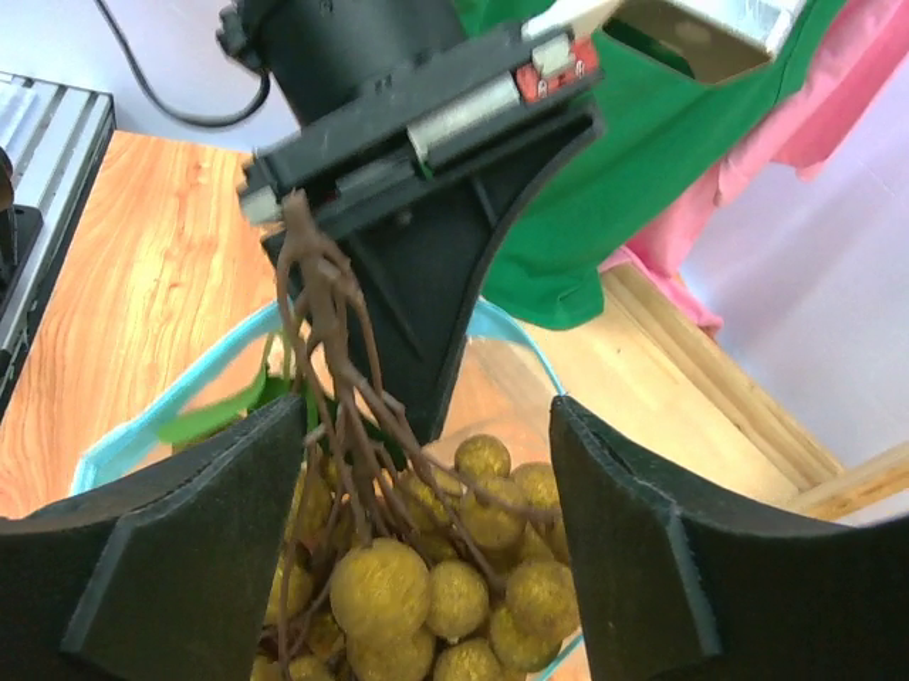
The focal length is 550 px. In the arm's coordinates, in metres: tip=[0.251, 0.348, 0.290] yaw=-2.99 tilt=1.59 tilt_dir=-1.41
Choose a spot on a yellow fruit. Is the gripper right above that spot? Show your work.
Yellow fruit: pixel (379, 582)
Where the gripper would land: (289, 639)
Error right in the image ≈ -0.001 m
Error up in the image ≈ -0.036 m, after correcting for the viewing angle (in raw pixels, the point is above the landing spot)
Image right, in the arm's axes = (cos(yaw), sin(yaw)) = (cos(-2.99), sin(-2.99)) = (-0.989, -0.151)
Image up, in the arm's axes = (-sin(yaw), cos(yaw)) = (0.151, -0.989)
Move = error right × image right + error up × image up = -0.001 × (-0.989, -0.151) + (-0.036) × (0.151, -0.989) = (-0.004, 0.036) m
Goal = tip + move = (0.251, 0.348) + (-0.004, 0.036) = (0.247, 0.384) m
Length of the move = √((-0.004)² + 0.036²) = 0.036 m
Lined up (within 0.02 m)? 0.036 ≥ 0.02, so no
